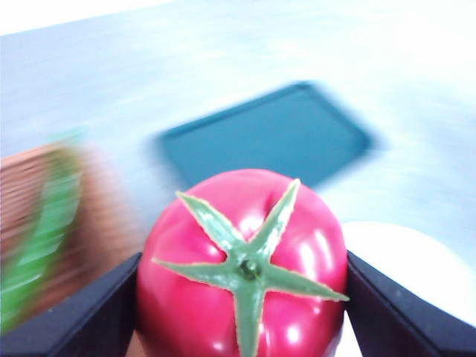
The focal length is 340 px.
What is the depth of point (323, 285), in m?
0.096
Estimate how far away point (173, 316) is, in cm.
9.6
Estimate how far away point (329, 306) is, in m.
0.099
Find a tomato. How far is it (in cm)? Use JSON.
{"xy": [189, 317], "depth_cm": 9.4}
